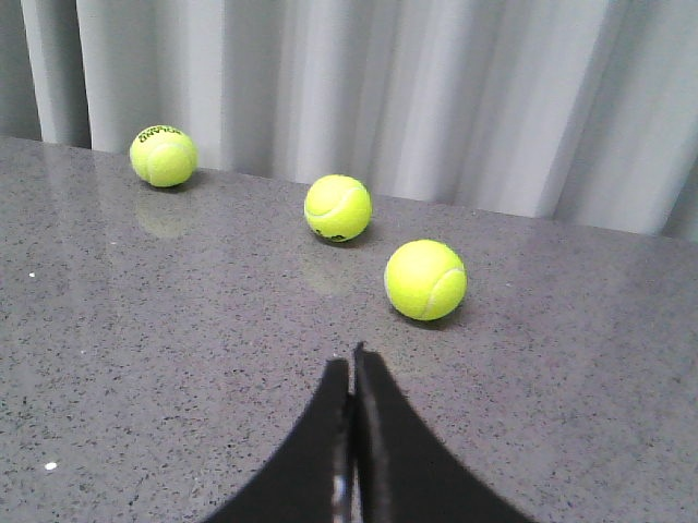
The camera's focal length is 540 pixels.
1. please estimate depth for the point at (x=502, y=111)
Give it in centimeters.
63.9 cm
2. How far away from the viewer does the point at (x=302, y=455) sit? Give it in centimeters.
7.7 cm
3. Which is the far one, the point at (x=527, y=296) or the point at (x=481, y=217)?
the point at (x=481, y=217)
4. which one closer to camera, the point at (x=226, y=423) or the point at (x=292, y=353)?
the point at (x=226, y=423)
5. Can you estimate how far the point at (x=502, y=111) is from the point at (x=292, y=353)? Give it in centimeters.
40.8 cm
